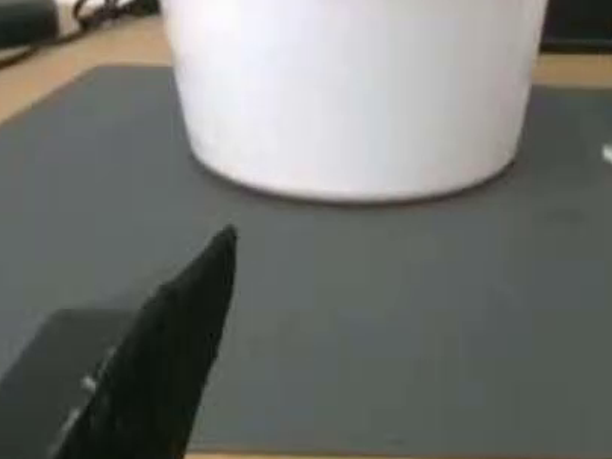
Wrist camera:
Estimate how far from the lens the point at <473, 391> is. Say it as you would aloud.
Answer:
twenty-five centimetres
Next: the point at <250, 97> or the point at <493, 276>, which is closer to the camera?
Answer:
the point at <493, 276>
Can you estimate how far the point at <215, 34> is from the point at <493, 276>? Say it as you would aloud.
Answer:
sixteen centimetres
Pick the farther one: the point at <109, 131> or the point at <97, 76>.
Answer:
the point at <97, 76>
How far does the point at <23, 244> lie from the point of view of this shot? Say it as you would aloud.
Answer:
thirty-five centimetres
